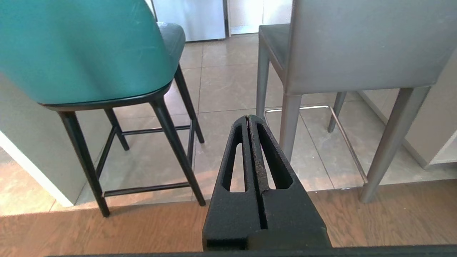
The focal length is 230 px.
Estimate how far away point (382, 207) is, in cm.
91.6
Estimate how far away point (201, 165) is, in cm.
113.5
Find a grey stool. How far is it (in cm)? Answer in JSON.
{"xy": [354, 45], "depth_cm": 50.4}
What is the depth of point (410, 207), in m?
0.913
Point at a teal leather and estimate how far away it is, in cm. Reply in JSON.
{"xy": [86, 53], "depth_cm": 47.3}
